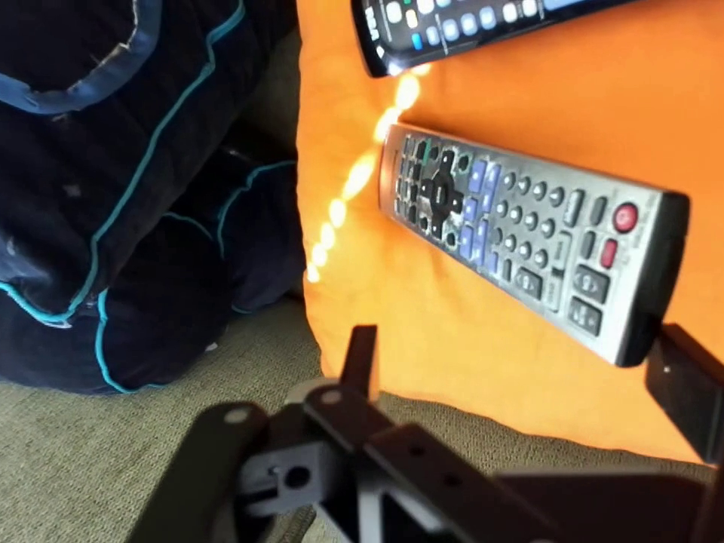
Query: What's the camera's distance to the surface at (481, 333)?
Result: 30 centimeters
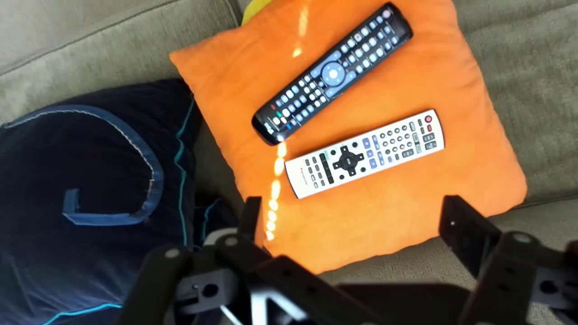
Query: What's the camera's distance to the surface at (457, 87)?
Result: 40 centimeters
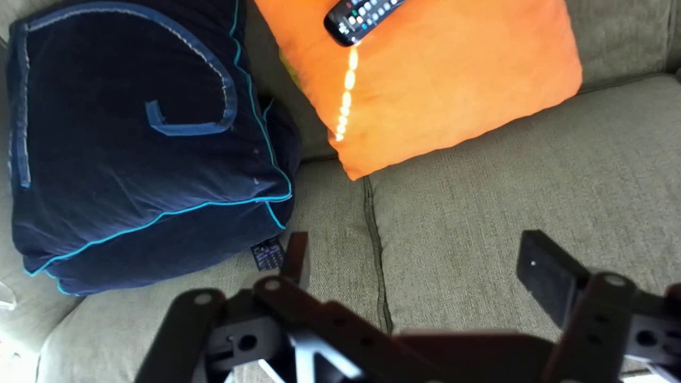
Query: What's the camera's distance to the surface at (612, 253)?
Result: 55 centimeters
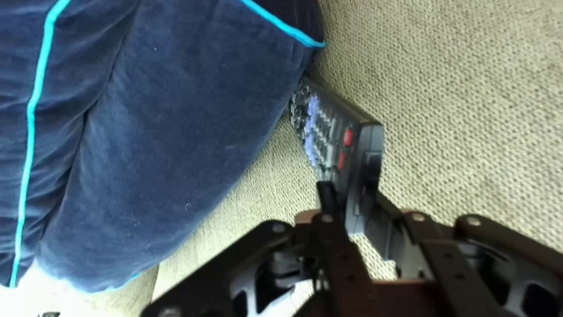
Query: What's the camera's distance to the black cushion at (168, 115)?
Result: 25 centimeters
